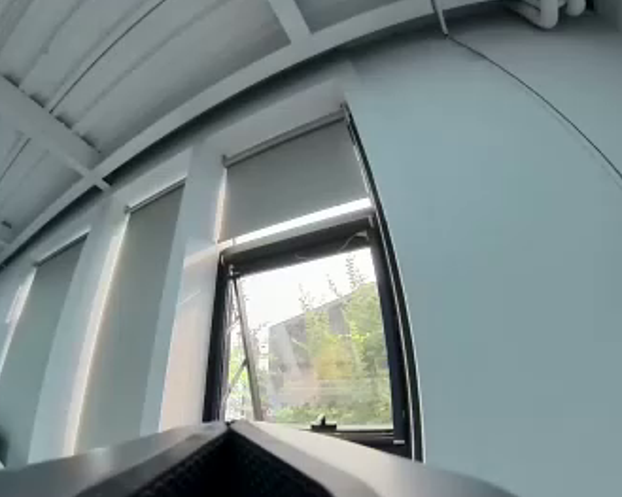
<question>Measure the straight-line distance from the panel seen at <288, 186> to the spot at <120, 261>.</question>
<answer>1.22 m.</answer>
<question>Depth reading at the panel seen at <288, 186>?</question>
<answer>1.37 m.</answer>
<question>how far away is the spot at <239, 101> from the spot at <16, 216></question>
<answer>2.84 m.</answer>
<question>Let me check the distance from the spot at <67, 46> to the spot at <2, 78>.</question>
<answer>0.59 m.</answer>
<question>Is the spot at <193, 350> out past 0.48 m from the camera?</question>
<answer>Yes.</answer>
<question>Camera-to-spot at <16, 216> range?</question>
<answer>2.10 m.</answer>
<question>Say which is nearer to the lens: the spot at <377, 378> or the spot at <239, 101>.</question>
<answer>The spot at <377, 378>.</answer>
